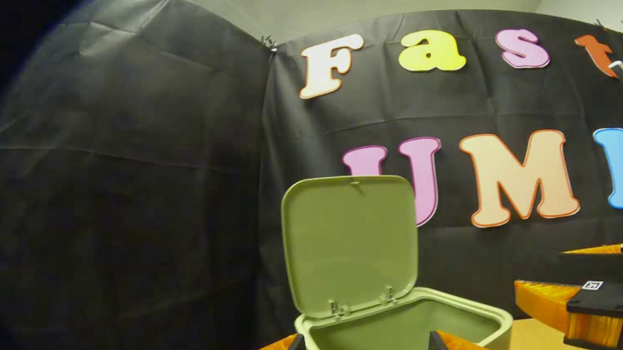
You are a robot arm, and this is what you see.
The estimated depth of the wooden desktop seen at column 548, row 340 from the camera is 30.8 cm.
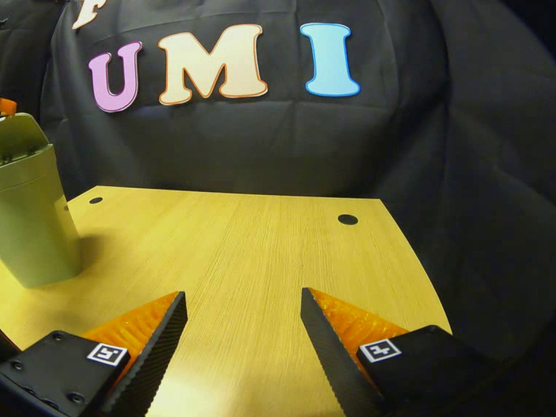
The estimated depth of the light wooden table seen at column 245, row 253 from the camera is 48.1 cm.
